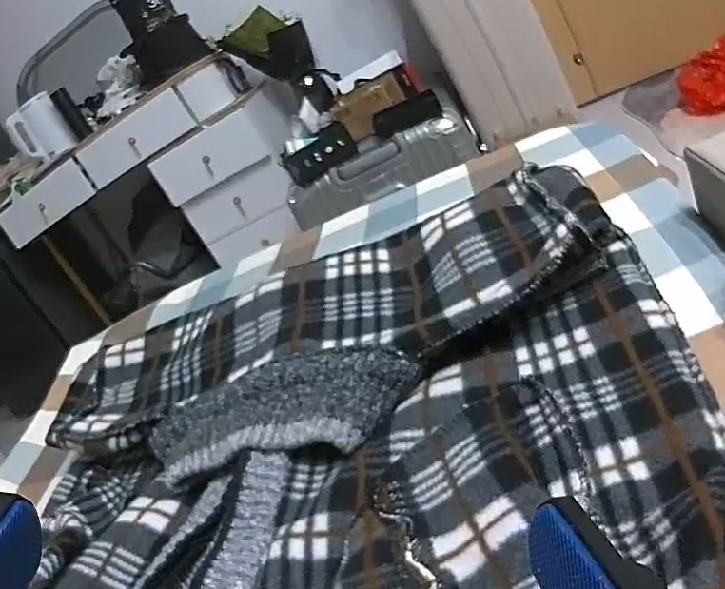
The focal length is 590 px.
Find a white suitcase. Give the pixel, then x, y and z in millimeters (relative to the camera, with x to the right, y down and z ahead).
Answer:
(471,30), at (283, -650, 1339)

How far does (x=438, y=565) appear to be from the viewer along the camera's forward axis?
225 mm

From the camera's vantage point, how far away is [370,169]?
52.18 inches

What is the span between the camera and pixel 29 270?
1834mm

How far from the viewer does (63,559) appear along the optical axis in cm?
32.8

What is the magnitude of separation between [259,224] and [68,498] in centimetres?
131.8

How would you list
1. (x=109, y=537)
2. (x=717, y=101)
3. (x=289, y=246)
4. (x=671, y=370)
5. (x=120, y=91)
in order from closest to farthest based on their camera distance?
1. (x=671, y=370)
2. (x=109, y=537)
3. (x=289, y=246)
4. (x=717, y=101)
5. (x=120, y=91)

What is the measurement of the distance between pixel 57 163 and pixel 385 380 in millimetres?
1623

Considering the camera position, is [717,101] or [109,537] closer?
[109,537]

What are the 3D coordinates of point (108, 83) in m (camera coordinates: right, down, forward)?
(-0.788, -0.688, 1.664)

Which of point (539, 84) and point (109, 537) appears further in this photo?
point (539, 84)

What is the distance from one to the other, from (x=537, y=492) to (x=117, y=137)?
162.3cm

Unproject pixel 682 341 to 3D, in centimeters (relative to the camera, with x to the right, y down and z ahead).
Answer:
(16.6, 2.1, 27.0)

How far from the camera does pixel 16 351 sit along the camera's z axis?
6.360 feet

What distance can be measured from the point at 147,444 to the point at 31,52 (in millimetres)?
2052

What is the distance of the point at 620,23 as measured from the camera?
1.710 metres

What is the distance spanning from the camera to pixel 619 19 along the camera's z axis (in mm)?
1702

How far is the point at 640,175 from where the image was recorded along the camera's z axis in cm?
44.5

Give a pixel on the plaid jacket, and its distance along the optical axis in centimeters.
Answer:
[471, 430], 28.5 centimeters
